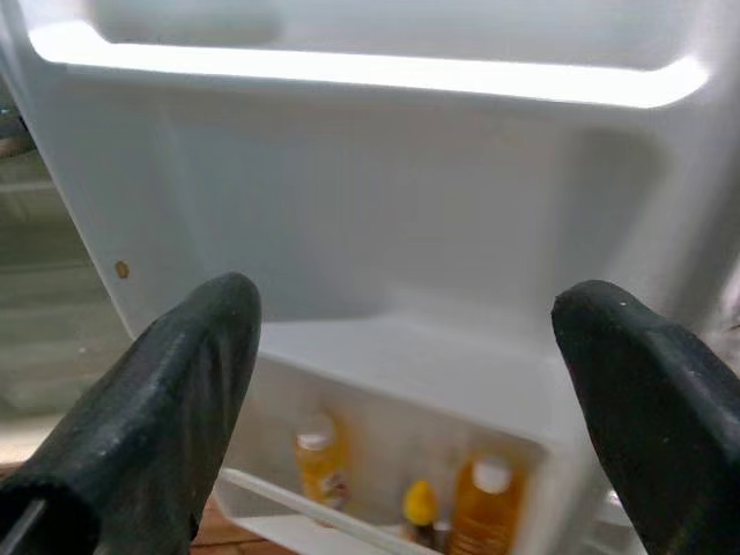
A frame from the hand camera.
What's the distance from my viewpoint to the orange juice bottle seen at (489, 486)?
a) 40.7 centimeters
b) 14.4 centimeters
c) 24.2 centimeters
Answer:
a) 40.7 centimeters
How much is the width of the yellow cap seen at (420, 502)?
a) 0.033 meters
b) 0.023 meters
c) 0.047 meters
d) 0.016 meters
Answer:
a) 0.033 meters
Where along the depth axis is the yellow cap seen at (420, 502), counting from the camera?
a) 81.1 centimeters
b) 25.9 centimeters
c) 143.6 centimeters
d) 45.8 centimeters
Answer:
d) 45.8 centimeters
